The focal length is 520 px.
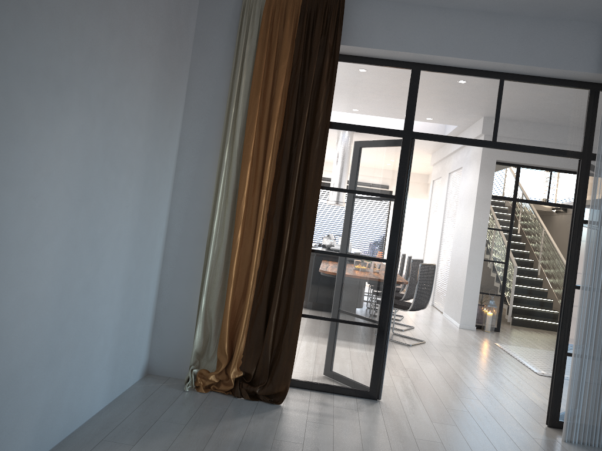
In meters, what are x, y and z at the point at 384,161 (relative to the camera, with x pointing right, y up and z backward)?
(0.66, 0.41, -4.17)

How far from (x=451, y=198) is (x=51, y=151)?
8828 mm

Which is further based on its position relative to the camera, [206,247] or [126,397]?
[206,247]

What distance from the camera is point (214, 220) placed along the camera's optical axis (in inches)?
153

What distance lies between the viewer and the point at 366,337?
13.6 ft

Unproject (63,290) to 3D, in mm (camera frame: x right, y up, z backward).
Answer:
(-1170, -390, -2569)

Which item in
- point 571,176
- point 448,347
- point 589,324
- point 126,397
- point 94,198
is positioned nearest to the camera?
point 94,198

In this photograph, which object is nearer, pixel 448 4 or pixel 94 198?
pixel 94 198

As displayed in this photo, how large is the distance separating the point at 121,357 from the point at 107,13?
2.14m

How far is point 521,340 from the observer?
25.5 feet

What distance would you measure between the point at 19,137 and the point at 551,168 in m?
8.10

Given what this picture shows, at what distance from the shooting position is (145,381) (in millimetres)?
3822

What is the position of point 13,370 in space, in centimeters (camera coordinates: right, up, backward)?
(-123, -68, -223)

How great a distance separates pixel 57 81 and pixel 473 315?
24.0 ft

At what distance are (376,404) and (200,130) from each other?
2514mm

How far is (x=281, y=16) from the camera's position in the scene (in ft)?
13.1

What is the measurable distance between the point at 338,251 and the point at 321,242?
15 cm

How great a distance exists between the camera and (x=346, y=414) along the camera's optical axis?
12.2 feet

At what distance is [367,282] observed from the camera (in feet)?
13.6

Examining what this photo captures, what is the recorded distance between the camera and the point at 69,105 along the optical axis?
7.85 feet

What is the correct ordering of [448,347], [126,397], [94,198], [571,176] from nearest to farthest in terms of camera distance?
[94,198] → [126,397] → [448,347] → [571,176]

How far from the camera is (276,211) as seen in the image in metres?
3.88

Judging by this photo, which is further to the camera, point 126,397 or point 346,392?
point 346,392
